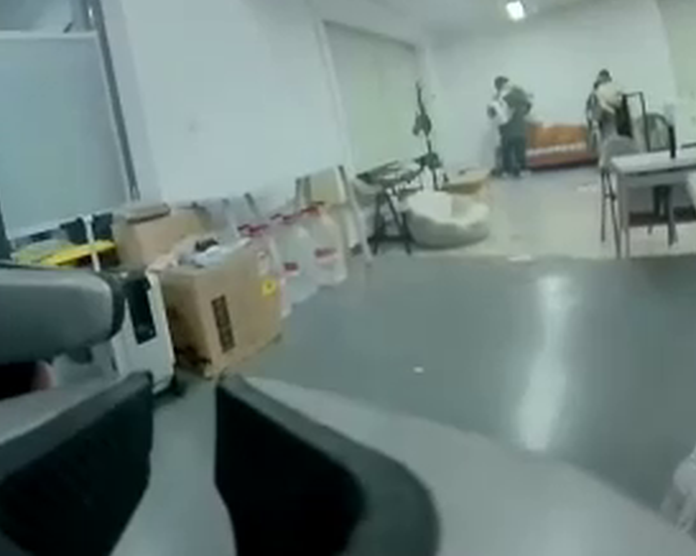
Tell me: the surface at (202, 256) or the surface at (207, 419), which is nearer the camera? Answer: the surface at (207, 419)
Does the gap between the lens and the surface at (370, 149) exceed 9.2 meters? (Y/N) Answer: N
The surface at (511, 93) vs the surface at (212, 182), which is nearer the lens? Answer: the surface at (212, 182)
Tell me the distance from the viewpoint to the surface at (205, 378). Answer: roughly 1.63 meters
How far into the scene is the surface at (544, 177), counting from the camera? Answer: roughly 6.46 meters
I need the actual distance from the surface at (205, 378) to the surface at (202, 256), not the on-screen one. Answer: roughly 0.55 meters
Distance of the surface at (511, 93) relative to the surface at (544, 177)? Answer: roughly 1.51 meters
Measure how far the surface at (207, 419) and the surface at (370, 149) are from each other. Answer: roughly 4.08 meters
